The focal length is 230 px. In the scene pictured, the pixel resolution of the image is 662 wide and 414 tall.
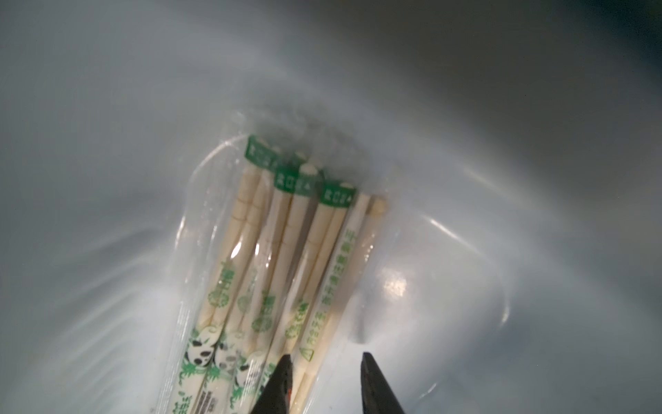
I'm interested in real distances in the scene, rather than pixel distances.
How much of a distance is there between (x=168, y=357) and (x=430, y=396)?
0.140m

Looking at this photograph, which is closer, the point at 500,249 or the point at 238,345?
the point at 500,249

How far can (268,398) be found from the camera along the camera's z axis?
0.067 meters

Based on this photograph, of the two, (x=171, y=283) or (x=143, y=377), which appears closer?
(x=171, y=283)

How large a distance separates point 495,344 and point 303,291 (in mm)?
85

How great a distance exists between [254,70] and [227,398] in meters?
0.137

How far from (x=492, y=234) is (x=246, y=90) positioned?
0.088 m

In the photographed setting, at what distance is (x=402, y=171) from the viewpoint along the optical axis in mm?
75

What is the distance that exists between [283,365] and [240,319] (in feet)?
0.099

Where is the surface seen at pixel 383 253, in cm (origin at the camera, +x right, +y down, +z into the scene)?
(2.1, 1.3, 8.6)

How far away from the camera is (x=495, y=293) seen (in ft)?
0.288

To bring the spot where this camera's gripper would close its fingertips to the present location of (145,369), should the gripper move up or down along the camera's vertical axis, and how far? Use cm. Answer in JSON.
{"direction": "down", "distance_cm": 2.9}

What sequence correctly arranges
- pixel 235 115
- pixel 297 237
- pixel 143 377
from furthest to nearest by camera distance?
pixel 143 377 → pixel 297 237 → pixel 235 115

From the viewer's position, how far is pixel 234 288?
96 mm

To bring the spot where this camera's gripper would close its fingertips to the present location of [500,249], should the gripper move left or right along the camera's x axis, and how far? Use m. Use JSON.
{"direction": "right", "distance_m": 0.060}

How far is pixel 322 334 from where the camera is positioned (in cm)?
10.3

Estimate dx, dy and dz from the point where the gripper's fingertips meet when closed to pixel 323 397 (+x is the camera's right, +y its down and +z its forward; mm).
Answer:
(-2, 43, 33)

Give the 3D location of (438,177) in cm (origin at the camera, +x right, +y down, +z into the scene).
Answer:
(3.5, -1.2, 7.3)

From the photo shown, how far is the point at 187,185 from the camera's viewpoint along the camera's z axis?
80 millimetres

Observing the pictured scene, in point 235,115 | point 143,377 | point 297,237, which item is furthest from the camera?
point 143,377

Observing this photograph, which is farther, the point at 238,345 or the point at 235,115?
the point at 238,345

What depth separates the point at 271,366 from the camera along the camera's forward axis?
0.108m

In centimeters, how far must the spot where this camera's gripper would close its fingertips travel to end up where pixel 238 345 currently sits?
4.2

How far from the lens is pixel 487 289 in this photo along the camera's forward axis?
87mm

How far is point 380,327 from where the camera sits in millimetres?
102

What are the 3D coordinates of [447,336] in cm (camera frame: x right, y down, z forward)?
(5.2, 4.8, 10.0)

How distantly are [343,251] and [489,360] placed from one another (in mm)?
84
